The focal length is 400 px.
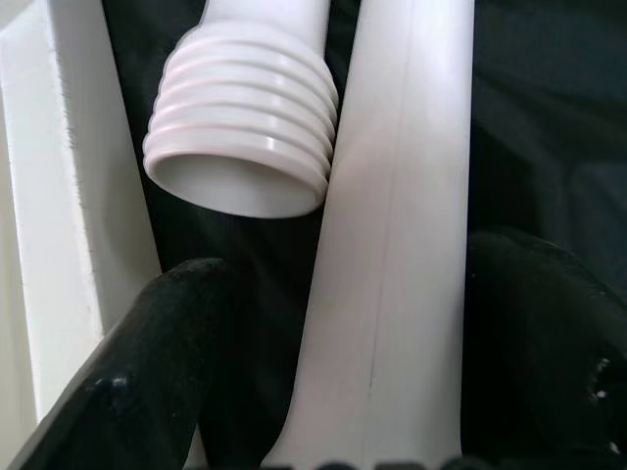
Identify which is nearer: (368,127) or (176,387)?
(176,387)

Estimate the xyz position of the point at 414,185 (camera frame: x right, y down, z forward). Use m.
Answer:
(0.022, -0.010, 0.086)

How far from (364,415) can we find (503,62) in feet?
0.333

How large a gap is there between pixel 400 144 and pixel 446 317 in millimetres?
40

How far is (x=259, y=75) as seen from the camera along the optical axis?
3.25 inches

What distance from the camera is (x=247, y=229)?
4.24 inches

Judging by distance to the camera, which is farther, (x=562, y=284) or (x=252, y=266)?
(x=252, y=266)

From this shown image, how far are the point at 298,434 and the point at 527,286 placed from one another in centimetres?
5.4

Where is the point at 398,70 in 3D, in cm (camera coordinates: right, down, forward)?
(2.2, -4.1, 10.2)

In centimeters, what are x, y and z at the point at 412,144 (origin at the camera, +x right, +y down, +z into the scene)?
(2.2, -1.9, 8.9)

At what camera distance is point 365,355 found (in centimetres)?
8.3

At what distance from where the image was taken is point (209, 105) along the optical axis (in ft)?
0.253

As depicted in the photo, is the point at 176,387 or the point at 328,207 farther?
the point at 328,207

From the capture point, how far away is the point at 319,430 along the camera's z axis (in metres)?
0.078

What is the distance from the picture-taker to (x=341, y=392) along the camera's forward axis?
81 millimetres

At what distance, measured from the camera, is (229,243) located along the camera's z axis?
4.31 inches

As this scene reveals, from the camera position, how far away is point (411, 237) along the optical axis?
8.4 centimetres

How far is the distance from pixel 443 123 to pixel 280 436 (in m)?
0.079

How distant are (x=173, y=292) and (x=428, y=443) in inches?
2.10

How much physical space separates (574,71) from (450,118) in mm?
48

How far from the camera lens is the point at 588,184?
0.107m
